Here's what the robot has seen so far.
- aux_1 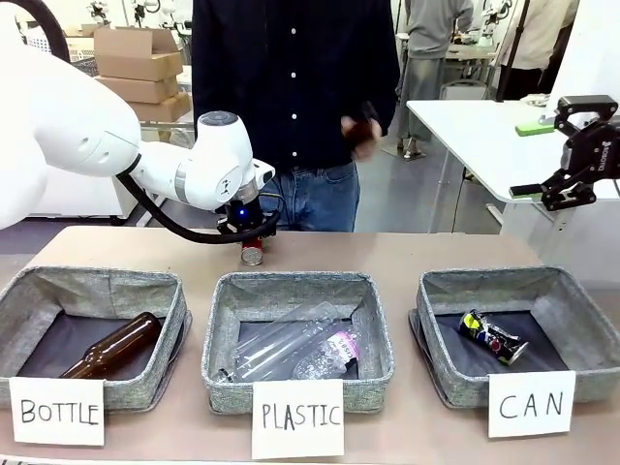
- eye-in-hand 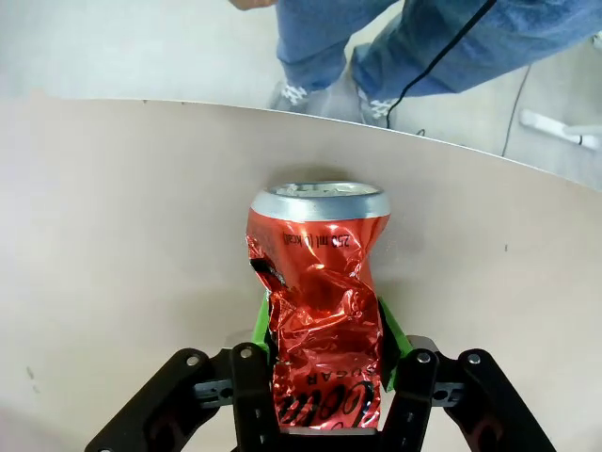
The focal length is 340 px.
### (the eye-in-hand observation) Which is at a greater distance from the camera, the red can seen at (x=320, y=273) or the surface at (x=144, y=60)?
the surface at (x=144, y=60)

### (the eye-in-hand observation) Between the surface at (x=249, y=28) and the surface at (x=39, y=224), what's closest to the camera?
the surface at (x=39, y=224)

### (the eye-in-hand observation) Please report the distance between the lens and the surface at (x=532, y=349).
17.2 cm

